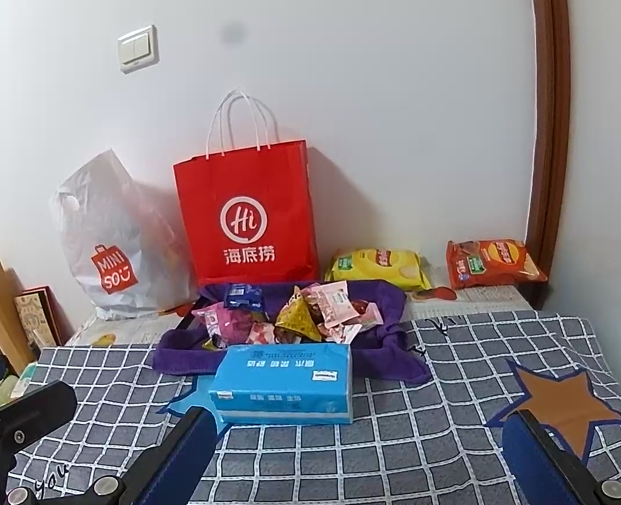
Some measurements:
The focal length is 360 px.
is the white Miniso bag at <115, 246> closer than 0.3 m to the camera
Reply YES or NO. NO
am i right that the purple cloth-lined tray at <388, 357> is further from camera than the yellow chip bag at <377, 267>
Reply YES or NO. NO
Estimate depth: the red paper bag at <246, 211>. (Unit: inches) Maybe 24 in.
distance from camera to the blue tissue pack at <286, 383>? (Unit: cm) About 36 cm from the camera.
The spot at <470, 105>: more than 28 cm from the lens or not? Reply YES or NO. YES
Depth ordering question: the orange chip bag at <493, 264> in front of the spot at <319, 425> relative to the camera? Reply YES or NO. NO
